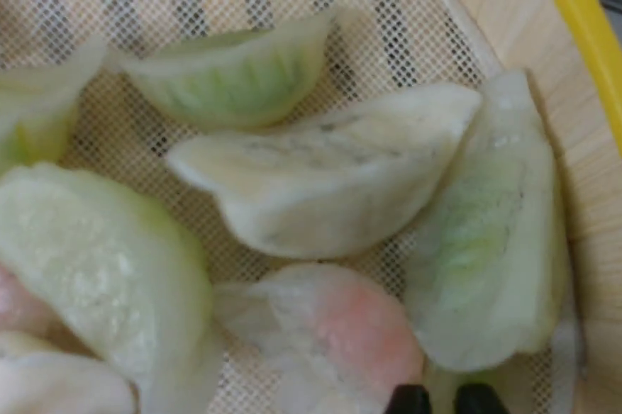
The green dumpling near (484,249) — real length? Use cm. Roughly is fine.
6 cm.
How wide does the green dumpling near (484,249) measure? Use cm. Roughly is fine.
Maybe 3 cm.
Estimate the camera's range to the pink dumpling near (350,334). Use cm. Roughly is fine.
It's roughly 12 cm from the lens.
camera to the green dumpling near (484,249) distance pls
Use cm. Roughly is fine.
The green dumpling near (484,249) sits about 12 cm away.
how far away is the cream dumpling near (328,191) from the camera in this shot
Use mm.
Roughly 111 mm.
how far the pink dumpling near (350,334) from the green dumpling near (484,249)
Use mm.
About 30 mm apart.
